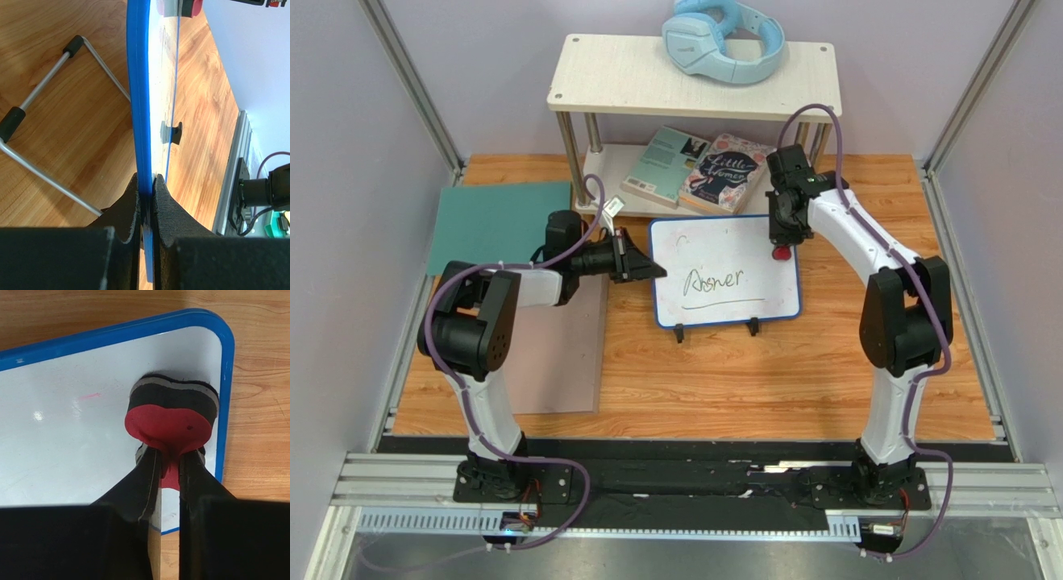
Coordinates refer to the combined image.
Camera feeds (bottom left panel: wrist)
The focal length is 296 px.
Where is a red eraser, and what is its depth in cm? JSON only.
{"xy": [173, 415], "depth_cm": 11.6}
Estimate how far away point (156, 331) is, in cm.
11.9
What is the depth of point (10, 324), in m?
0.22
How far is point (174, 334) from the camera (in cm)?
12.0
